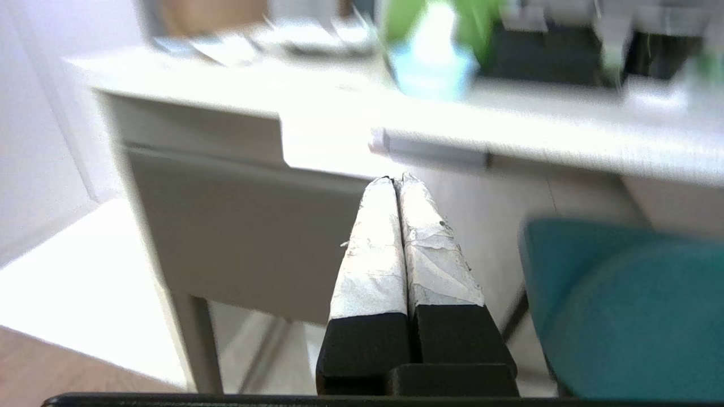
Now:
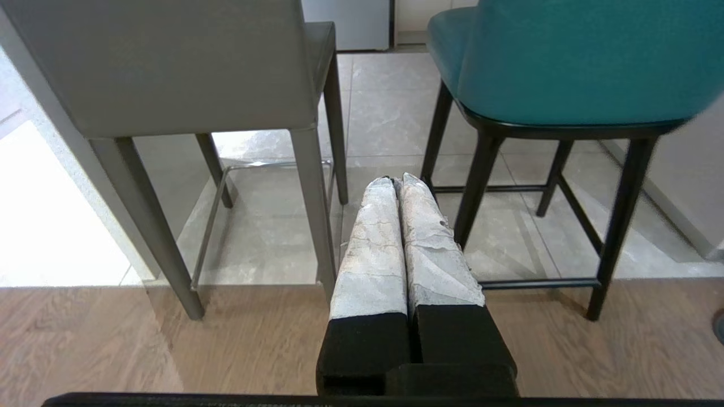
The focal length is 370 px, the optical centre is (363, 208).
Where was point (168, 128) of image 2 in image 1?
[238, 307]
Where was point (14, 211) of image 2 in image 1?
[111, 270]
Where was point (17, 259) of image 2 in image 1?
[97, 323]
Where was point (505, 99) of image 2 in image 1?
[603, 392]
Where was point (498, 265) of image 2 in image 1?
out of view
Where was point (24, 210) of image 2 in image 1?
[119, 272]
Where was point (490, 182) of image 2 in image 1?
hidden
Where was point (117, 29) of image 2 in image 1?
[214, 231]
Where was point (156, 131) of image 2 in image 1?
[226, 306]
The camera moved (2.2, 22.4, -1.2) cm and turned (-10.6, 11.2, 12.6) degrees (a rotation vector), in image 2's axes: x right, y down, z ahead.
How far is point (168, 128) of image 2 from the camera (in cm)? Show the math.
Same point in image 1: (238, 307)
Lens distortion: small
Corrected for the turn = (238, 307) rotated by (10.6, -11.2, -12.6) degrees = (177, 276)
Disparity in y = 276 - 128 = 148 px
Pixels from centre = 276 - 208 = 68 px
Depth = (focal length · move down - pixels from centre · move ahead) / disparity = (370 · 22.4 - 68 · (-1.2)) / 148 = (8288 - (-81.6)) / 148 = 8369.6 / 148 = 56.6 cm
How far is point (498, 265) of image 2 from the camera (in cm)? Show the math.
Same point in image 1: out of view, so can't triangulate
Depth ≈ 103.3 cm
